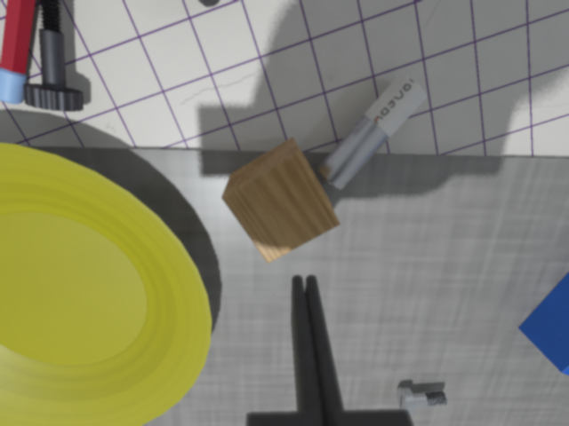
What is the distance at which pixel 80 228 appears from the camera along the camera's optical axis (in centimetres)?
15.7

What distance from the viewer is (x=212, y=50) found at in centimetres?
13.7

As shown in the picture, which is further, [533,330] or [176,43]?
[533,330]

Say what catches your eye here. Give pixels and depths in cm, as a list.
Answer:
- plate (91,300): 17.2 cm
- battery (372,130): 13.5 cm
- bolt (52,67): 12.5 cm
- cube (279,201): 12.5 cm

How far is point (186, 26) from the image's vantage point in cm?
13.3

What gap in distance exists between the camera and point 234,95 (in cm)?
14.3

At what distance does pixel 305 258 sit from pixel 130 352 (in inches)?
4.26

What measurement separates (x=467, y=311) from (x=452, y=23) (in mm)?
146

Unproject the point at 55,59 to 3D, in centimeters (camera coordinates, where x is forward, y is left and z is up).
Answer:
(12.4, 8.4, 5.6)

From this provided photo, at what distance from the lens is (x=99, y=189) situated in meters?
0.134

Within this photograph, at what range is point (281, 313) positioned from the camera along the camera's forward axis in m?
0.184

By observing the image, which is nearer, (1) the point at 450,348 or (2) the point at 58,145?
(2) the point at 58,145

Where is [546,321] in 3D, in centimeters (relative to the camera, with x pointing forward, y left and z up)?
(18.1, -14.0, -5.8)

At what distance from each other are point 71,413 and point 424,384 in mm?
204

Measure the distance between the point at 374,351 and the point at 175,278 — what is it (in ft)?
0.398

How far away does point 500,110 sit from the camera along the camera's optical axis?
150 millimetres

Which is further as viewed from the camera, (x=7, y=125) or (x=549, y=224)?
(x=549, y=224)

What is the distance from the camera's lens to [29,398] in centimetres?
18.3
